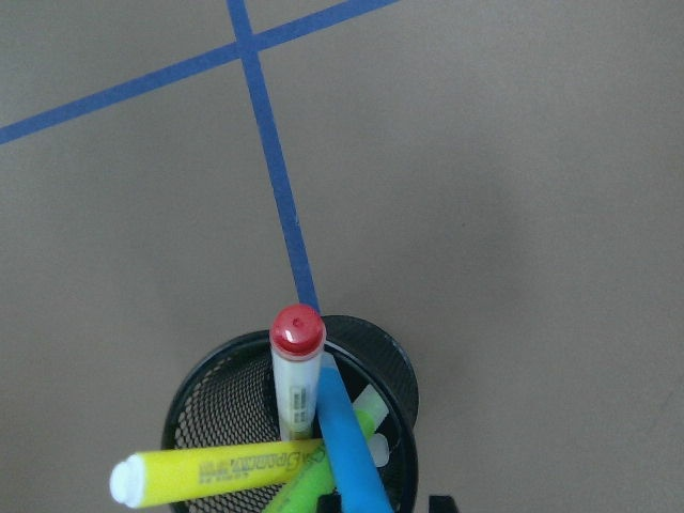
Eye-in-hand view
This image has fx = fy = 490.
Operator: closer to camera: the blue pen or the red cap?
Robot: the red cap
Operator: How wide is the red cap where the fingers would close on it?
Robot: My estimate is 15 millimeters.
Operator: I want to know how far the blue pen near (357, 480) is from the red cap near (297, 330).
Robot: I get 63 millimeters.
